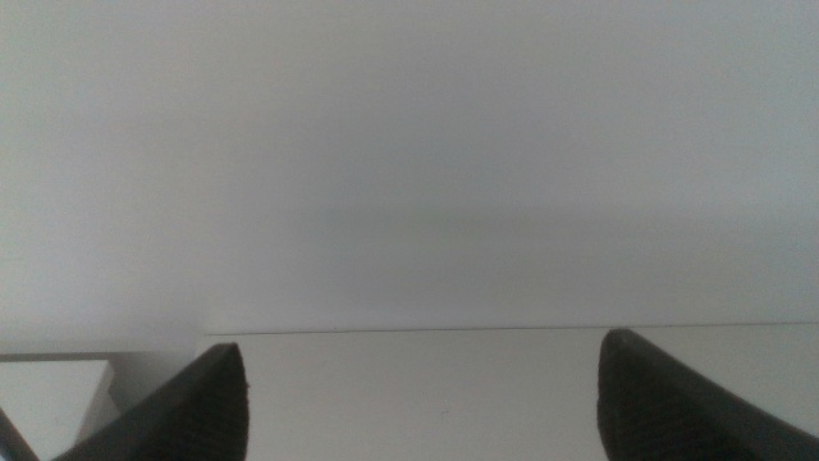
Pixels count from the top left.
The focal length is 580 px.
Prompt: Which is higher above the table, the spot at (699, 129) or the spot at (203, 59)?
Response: The spot at (203, 59)

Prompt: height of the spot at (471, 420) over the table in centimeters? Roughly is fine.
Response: 0cm

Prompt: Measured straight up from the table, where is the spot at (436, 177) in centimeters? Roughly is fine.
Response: 22cm

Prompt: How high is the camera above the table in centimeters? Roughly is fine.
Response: 58cm

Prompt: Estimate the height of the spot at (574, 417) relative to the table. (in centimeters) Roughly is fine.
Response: 0cm

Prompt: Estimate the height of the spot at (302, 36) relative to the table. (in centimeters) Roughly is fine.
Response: 36cm

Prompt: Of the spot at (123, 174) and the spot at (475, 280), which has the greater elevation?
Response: The spot at (123, 174)

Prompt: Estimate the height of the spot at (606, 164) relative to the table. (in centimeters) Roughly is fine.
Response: 23cm

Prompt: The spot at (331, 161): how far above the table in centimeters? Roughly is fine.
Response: 24cm

